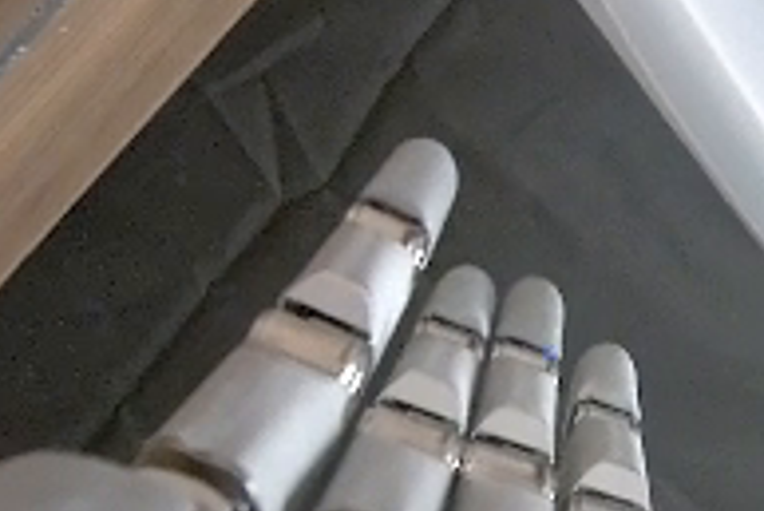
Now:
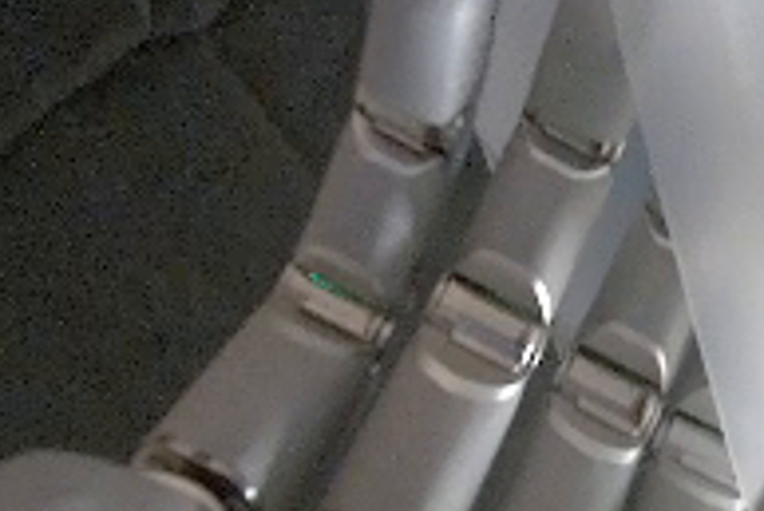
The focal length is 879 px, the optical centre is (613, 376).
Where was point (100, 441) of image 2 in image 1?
out of view
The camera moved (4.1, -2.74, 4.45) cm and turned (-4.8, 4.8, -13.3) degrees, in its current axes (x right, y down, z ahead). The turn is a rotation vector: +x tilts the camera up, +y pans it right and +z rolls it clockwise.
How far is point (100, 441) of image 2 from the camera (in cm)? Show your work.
Same point in image 1: out of view, so can't triangulate
Depth by eye ≈ 65.4 cm
